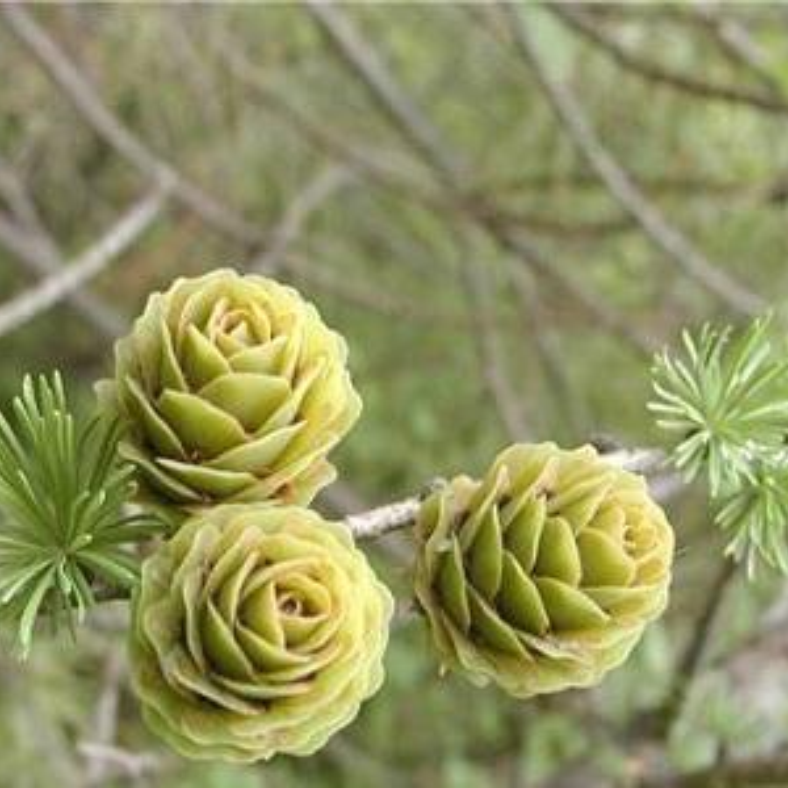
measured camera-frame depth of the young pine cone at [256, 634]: 0.224m.
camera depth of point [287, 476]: 0.240m.
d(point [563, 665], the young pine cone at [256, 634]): 0.032m.
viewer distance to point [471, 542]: 0.237m.
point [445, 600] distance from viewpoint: 0.239m.
